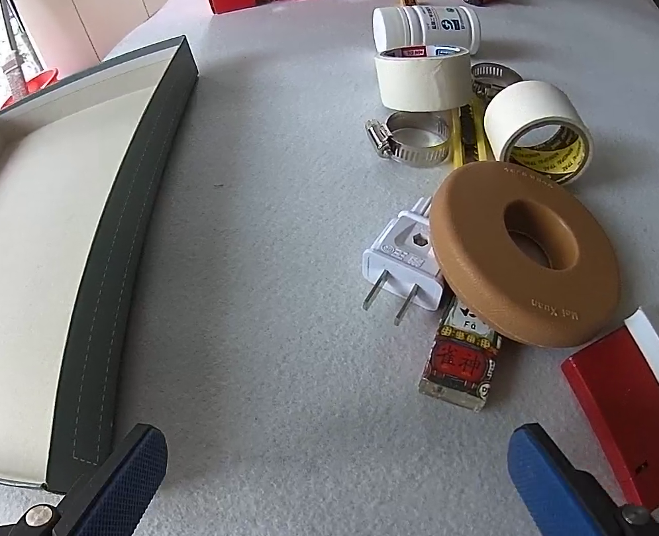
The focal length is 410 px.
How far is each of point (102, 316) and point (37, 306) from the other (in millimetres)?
59

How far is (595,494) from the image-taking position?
6.4cm

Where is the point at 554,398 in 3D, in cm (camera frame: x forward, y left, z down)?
(12.5, -8.1, 4.5)

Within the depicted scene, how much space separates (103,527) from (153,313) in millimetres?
105

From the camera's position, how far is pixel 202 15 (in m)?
0.367

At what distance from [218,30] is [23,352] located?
1.047ft

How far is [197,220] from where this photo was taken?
187 millimetres

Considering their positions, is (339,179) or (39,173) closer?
(339,179)

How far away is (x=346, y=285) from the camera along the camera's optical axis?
159mm

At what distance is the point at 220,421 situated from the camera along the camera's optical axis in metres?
0.133

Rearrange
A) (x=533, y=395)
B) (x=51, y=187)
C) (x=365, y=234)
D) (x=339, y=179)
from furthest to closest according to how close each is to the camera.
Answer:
(x=51, y=187) → (x=339, y=179) → (x=365, y=234) → (x=533, y=395)

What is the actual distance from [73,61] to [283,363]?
1.726 meters

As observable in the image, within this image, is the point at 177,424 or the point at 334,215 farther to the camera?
the point at 334,215

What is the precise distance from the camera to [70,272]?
17.4 cm

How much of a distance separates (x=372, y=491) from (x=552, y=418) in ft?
0.224

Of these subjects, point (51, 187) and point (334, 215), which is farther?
point (51, 187)

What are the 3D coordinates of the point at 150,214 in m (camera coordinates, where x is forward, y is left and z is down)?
(0.193, 0.091, -0.029)

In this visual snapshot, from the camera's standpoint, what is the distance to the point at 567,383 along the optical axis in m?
0.127

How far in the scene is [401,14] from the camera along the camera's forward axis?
229 mm

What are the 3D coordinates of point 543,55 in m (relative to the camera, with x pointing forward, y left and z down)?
(0.263, -0.168, -0.176)

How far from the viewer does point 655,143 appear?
0.200 meters

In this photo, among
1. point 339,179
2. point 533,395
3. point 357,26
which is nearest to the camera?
point 533,395

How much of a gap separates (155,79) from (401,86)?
18.5 cm
